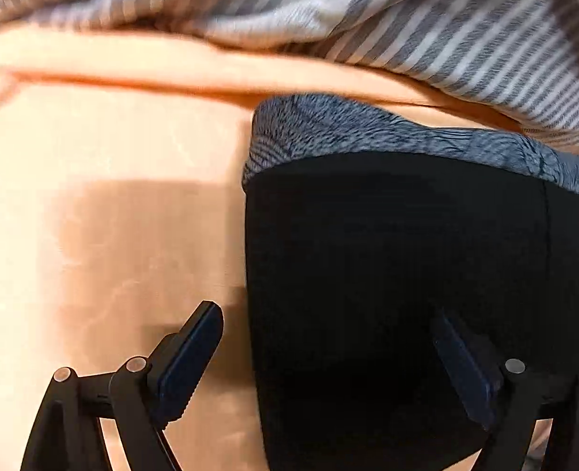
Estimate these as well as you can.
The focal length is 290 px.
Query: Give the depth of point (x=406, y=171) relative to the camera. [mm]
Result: approximately 111 millimetres
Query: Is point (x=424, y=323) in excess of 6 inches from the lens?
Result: no
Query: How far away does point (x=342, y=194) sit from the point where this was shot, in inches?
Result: approximately 4.4 inches
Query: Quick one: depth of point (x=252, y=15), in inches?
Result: approximately 4.4 inches
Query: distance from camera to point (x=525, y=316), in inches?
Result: approximately 4.1 inches
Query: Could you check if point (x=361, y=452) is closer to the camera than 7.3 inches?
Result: yes
